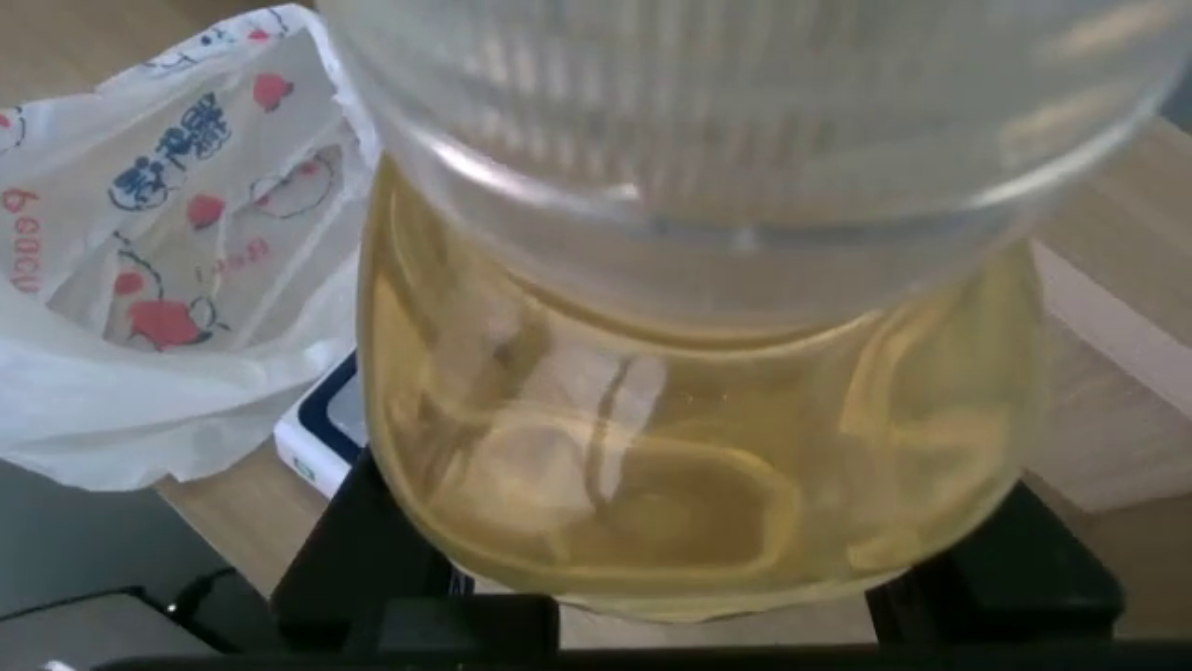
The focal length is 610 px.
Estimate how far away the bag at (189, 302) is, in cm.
40.9
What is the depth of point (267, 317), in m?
0.44
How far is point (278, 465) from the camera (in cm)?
39.6
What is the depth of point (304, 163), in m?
0.50
